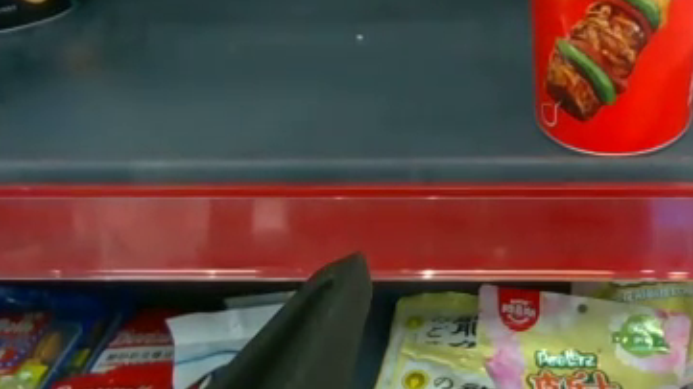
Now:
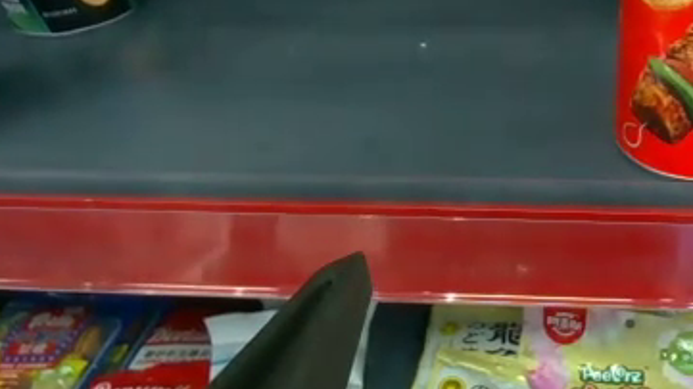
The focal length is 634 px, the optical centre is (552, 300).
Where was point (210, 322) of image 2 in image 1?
[172, 324]
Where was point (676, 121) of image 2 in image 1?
[586, 99]
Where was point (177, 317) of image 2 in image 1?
[139, 319]
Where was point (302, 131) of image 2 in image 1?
[238, 119]
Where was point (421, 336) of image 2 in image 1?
[385, 330]
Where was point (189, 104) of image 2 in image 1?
[128, 96]
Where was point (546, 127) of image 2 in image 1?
[472, 110]
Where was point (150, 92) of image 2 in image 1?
[90, 86]
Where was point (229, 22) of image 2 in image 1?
[171, 18]
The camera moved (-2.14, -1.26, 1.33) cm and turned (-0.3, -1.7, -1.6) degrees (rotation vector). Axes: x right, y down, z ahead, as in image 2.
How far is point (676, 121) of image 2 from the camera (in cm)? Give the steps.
Match in image 1: (586, 99)
Lens distortion: small
Without the rotation = (586, 99) rotated by (0.3, 1.7, 1.6) degrees = (611, 96)
Disparity in x = 611 − 676 = -65 px
Pixels from centre = 611 − 552 = 59 px
Depth = (focal length × move right − pixels from centre × move ahead) / disparity = (634 × (-2.14) − 59 × 1.33) / (-65) = (-1356.76 − 78.47) / (-65) = -1435.23 / (-65) = 22.1 cm
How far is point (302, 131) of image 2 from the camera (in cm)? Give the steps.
Match in image 1: (238, 119)
Lens distortion: small
Without the rotation = (238, 119) rotated by (0.3, 1.7, 1.6) degrees = (266, 110)
Disparity in x = 266 − 302 = -36 px
Pixels from centre = 266 − 552 = -286 px
Depth = (focal length × move right − pixels from centre × move ahead) / disparity = (634 × (-2.14) − (-286) × 1.33) / (-36) = (-1356.76 − (-380.38)) / (-36) = -976.38 / (-36) = 27.1 cm
